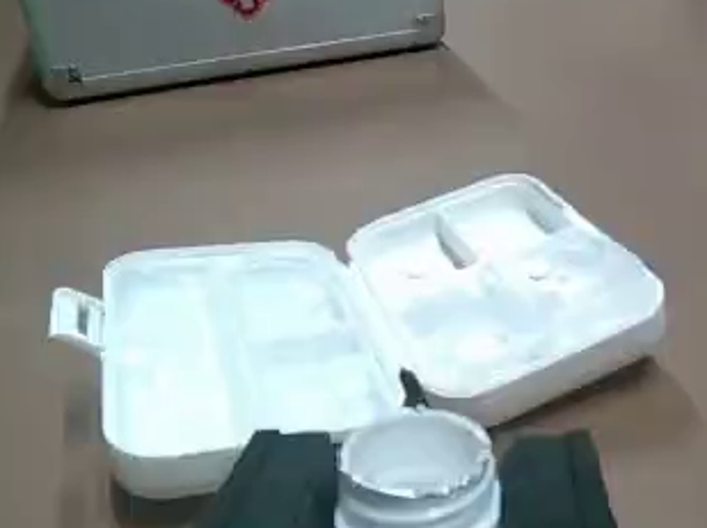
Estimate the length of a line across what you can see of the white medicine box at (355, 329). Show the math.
Real span ≈ 15.3 cm
Endpoints: (101, 388), (642, 263)
Span in pixels = √((642 - 101)² + (388 - 263)²) = 555 px
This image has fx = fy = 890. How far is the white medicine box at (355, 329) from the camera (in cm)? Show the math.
Distance = focal length · real span / span in pixels = 890 · 15.3 / 555 = 24.5 cm
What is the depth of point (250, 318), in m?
0.272
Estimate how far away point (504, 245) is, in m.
0.302
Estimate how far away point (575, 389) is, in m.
0.255
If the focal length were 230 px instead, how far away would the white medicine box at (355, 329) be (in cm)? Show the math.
Distance = focal length · real span / span in pixels = 230 · 15.3 / 555 = 6.3 cm
